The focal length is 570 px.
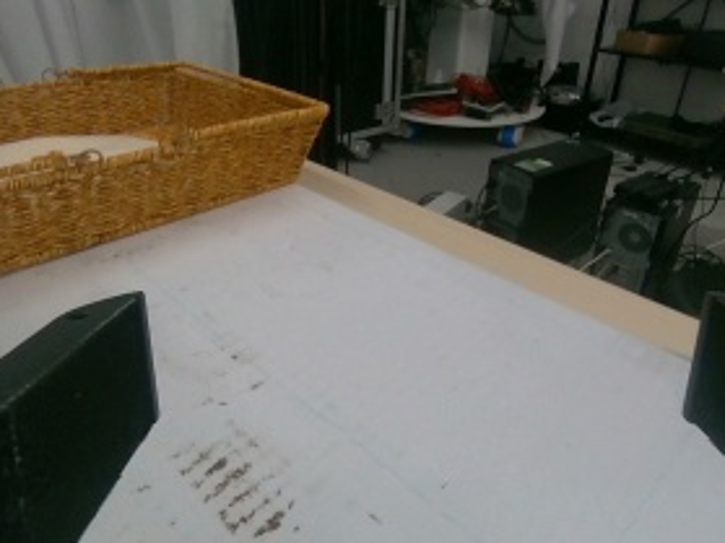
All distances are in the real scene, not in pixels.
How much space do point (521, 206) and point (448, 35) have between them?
1623 millimetres

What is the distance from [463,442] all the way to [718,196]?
248.2 centimetres

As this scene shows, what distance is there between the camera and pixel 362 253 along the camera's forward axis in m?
0.478

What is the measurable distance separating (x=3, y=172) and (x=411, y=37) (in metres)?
2.734

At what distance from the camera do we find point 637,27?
8.771ft

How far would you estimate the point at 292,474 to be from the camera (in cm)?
27.8

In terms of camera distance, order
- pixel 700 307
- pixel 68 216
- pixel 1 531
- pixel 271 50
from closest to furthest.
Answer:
pixel 1 531
pixel 68 216
pixel 700 307
pixel 271 50

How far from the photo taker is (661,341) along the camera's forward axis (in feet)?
1.293

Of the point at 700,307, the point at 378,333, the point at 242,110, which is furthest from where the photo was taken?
the point at 700,307

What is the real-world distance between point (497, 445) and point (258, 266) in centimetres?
24.3

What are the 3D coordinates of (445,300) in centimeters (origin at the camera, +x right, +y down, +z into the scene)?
(6.1, 2.1, 41.6)

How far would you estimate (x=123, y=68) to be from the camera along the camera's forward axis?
0.722m

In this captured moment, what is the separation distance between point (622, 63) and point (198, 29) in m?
2.191

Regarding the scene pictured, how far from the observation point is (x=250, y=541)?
9.68 inches

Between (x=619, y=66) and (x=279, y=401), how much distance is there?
3.143 meters

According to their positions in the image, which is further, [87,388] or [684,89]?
[684,89]

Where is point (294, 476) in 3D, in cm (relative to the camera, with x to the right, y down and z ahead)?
(-3.3, 10.1, 27.6)

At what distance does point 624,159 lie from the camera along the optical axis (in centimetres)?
266.2

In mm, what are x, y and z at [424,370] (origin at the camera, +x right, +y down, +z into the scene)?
(38, 61, 346)

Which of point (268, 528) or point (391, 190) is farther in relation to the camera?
point (391, 190)

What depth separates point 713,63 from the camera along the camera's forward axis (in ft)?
8.061

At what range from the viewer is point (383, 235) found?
0.507 m

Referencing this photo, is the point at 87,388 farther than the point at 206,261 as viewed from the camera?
No
